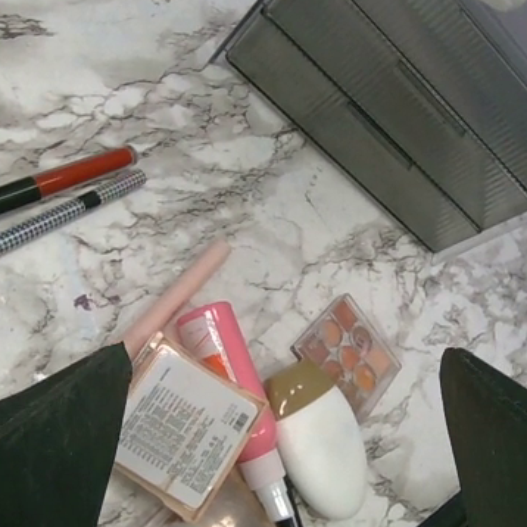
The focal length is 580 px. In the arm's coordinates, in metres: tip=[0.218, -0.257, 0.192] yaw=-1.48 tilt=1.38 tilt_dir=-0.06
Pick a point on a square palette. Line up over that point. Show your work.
Square palette: pixel (342, 343)
Spot straight below the gripper: (67, 458)
Gap right in the image ≈ 0.167 m
Gap up in the image ≈ 0.093 m
Image right, in the arm's axes = (cos(yaw), sin(yaw)) = (cos(-1.48), sin(-1.48)) = (0.091, -0.996)
Image up, in the arm's axes = (-sin(yaw), cos(yaw)) = (0.996, 0.091)
Move = gap right × image right + gap up × image up = 0.167 × (0.091, -0.996) + 0.093 × (0.996, 0.091) = (0.108, -0.158) m
New position = tip + move = (0.218, -0.257) + (0.108, -0.158) = (0.326, -0.415) m
Distance to move = √(0.108² + (-0.158)²) = 0.191 m
Already lined up (within 0.02 m)? 0.191 ≥ 0.02, so no
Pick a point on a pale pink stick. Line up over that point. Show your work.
Pale pink stick: pixel (214, 255)
Spot straight below the gripper: (67, 458)
Gap right in the image ≈ 0.063 m
Gap up in the image ≈ 0.128 m
Image right, in the arm's axes = (cos(yaw), sin(yaw)) = (cos(-1.48), sin(-1.48)) = (0.091, -0.996)
Image up, in the arm's axes = (-sin(yaw), cos(yaw)) = (0.996, 0.091)
Move = gap right × image right + gap up × image up = 0.063 × (0.091, -0.996) + 0.128 × (0.996, 0.091) = (0.133, -0.051) m
New position = tip + move = (0.218, -0.257) + (0.133, -0.051) = (0.351, -0.308) m
Distance to move = √(0.133² + (-0.051)²) = 0.142 m
Already lined up (within 0.02 m)? 0.142 ≥ 0.02, so no
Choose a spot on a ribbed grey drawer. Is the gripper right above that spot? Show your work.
Ribbed grey drawer: pixel (264, 53)
Spot straight below the gripper: (67, 458)
Gap right in the image ≈ 0.073 m
Gap up in the image ≈ 0.281 m
Image right, in the arm's axes = (cos(yaw), sin(yaw)) = (cos(-1.48), sin(-1.48)) = (0.091, -0.996)
Image up, in the arm's axes = (-sin(yaw), cos(yaw)) = (0.996, 0.091)
Move = gap right × image right + gap up × image up = 0.073 × (0.091, -0.996) + 0.281 × (0.996, 0.091) = (0.287, -0.047) m
New position = tip + move = (0.218, -0.257) + (0.287, -0.047) = (0.505, -0.304) m
Distance to move = √(0.287² + (-0.047)²) = 0.291 m
Lined up (within 0.02 m)? 0.291 ≥ 0.02, so no
